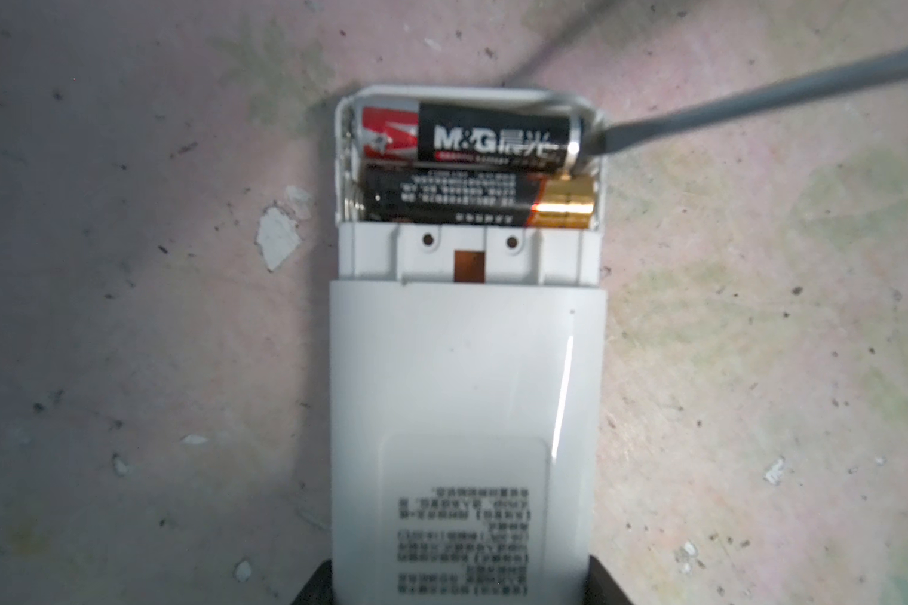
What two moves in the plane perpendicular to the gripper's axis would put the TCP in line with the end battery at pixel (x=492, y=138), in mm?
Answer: right 8, then up 86
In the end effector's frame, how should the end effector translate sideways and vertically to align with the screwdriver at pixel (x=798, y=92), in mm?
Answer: right 87, then up 95
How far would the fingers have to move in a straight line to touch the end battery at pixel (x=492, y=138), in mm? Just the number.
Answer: 89
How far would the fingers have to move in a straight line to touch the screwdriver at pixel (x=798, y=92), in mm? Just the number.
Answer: 140
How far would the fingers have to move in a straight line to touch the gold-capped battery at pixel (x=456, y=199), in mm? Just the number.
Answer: 78
